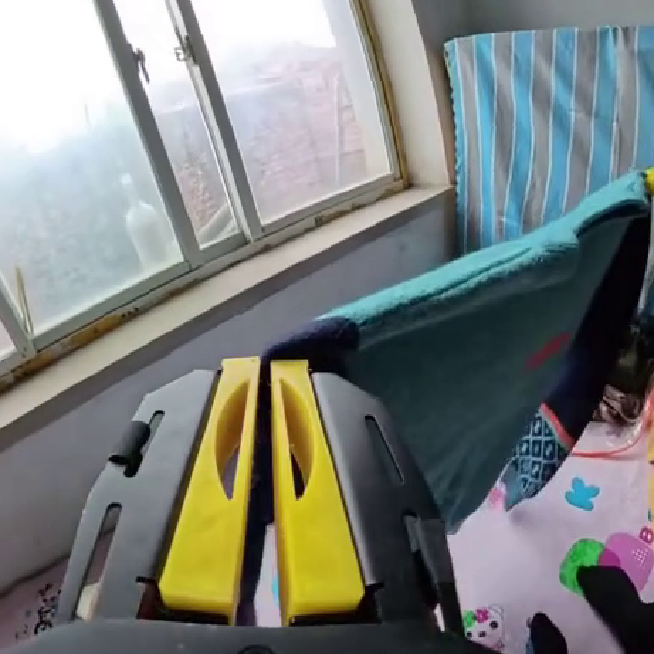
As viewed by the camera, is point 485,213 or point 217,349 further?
point 485,213

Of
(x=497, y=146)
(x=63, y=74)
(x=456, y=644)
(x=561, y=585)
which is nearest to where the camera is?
(x=456, y=644)

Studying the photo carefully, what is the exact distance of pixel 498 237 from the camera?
1545 mm

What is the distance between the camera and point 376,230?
1.46 m

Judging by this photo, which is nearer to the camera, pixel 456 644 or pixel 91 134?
pixel 456 644

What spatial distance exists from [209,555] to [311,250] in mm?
1276

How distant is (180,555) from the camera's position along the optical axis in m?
0.06

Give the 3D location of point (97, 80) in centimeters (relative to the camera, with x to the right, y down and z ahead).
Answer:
(-61.5, -73.5, 90.6)

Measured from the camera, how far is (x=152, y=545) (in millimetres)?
60

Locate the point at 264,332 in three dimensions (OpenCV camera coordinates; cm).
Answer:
(-19.1, 1.6, 122.4)

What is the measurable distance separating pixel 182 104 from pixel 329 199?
2.220ft

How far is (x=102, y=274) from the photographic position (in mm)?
1075

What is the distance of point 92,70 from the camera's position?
2.912ft

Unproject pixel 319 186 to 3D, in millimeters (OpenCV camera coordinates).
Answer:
(-15, -571, 1593)

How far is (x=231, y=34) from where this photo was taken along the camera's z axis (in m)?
1.16

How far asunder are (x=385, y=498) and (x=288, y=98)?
1.60m

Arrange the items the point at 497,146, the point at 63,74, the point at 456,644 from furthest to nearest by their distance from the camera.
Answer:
the point at 497,146, the point at 63,74, the point at 456,644

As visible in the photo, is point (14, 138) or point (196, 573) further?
point (14, 138)

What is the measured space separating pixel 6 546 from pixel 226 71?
166.5 cm

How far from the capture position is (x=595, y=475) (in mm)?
902

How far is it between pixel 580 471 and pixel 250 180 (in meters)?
1.36

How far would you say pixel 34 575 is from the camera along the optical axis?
856mm

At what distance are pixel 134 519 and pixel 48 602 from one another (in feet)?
4.17
